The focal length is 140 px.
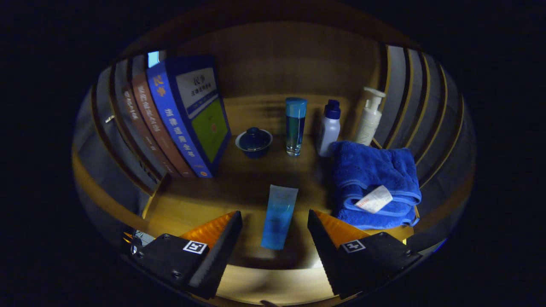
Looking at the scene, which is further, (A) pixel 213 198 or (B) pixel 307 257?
(A) pixel 213 198

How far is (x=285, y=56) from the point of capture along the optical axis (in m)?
0.20

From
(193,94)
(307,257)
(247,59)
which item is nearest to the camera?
(307,257)

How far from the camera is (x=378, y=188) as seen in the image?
13.0 cm

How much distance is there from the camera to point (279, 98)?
0.28 metres

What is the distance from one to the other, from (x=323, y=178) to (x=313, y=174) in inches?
0.74

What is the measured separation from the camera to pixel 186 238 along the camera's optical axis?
0.07 metres

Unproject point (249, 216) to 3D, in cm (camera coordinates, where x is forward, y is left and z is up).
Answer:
(19.0, 4.0, -9.9)

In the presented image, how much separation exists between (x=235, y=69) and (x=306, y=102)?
18.4cm

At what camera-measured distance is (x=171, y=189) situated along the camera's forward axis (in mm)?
227

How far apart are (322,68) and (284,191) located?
0.29 metres

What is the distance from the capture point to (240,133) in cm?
36.4

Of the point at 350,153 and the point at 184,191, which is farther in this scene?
the point at 184,191

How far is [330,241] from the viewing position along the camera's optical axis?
77 millimetres

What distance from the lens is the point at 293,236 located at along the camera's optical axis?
6.38 inches

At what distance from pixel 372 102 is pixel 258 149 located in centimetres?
23.7

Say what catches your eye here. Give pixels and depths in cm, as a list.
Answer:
- white tag [375, 199]: 12.1 cm
- wooden countertop [191, 204]: 20.4 cm

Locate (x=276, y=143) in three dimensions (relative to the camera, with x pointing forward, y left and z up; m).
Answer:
(0.328, -0.002, 0.044)
